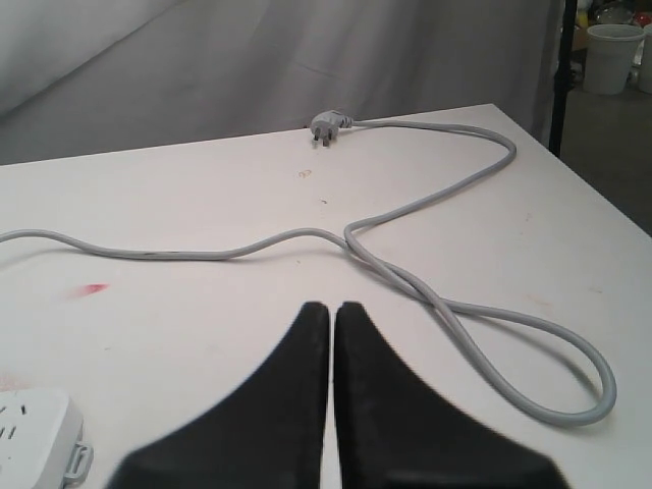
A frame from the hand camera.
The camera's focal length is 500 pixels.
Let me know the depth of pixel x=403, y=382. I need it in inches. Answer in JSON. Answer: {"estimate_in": 3.2}
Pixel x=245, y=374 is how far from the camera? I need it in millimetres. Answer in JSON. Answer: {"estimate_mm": 336}
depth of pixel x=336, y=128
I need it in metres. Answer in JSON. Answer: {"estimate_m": 0.637}
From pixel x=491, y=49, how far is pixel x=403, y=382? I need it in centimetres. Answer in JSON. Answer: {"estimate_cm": 98.4}
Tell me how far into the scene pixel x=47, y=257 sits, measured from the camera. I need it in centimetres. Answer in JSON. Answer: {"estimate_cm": 47.1}
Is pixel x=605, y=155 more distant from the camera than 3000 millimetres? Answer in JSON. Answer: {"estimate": false}
